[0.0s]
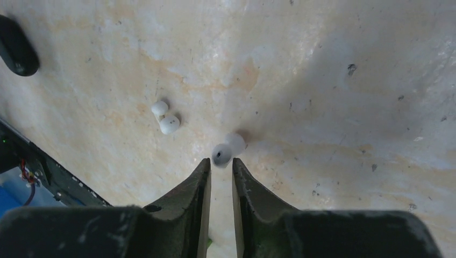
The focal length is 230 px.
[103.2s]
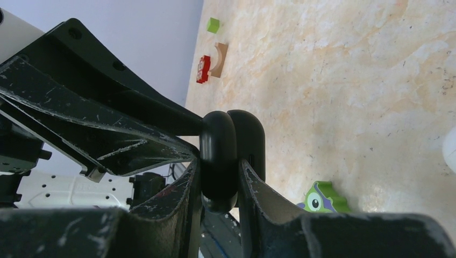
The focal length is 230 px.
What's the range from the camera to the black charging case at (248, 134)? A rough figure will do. 15 cm
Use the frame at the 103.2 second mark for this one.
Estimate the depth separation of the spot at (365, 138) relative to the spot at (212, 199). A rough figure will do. 7 cm
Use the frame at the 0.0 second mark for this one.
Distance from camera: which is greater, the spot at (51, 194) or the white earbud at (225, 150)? the spot at (51, 194)
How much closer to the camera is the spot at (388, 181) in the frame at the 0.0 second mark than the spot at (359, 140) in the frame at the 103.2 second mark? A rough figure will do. 8 cm
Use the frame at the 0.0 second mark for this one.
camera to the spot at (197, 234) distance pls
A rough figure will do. 7 cm
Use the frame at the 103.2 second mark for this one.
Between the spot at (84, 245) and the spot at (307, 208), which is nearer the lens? the spot at (84, 245)
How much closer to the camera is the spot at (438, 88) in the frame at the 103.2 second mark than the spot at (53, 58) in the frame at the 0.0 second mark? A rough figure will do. 9 cm
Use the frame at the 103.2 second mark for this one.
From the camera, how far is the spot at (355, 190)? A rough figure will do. 21 cm
